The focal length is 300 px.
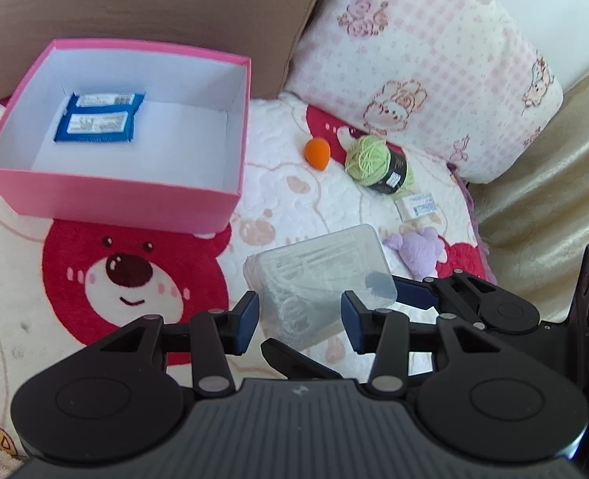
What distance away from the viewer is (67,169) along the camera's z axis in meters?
0.286

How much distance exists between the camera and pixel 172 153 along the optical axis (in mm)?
356

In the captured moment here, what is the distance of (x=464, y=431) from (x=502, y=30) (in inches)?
23.30

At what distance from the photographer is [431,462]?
0.121 feet

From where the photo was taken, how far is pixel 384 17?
1.082ft

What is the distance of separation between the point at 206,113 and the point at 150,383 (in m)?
0.416

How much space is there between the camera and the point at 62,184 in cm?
20.3

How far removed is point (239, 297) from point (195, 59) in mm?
302

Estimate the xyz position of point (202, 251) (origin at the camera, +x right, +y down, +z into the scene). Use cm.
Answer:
(-10.8, 1.5, 33.4)

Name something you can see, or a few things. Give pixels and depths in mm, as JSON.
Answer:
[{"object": "purple plush", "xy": [419, 250], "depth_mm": 428}, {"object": "orange egg-shaped sponge", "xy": [318, 151], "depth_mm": 430}, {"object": "pink box", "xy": [110, 195], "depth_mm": 232}, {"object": "green yarn ball", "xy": [375, 163], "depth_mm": 422}, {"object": "small white labelled block", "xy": [419, 207], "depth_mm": 488}]

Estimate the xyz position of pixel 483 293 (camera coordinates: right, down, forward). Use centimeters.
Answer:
(12.3, 3.7, 16.1)

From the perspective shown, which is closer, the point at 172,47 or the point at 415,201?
the point at 172,47

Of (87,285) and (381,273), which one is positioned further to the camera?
(87,285)

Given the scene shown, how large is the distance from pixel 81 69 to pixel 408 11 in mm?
478

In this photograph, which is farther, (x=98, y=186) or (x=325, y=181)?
(x=325, y=181)

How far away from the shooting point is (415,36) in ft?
1.168

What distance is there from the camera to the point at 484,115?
48.9 cm

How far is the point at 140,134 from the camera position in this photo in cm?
34.4
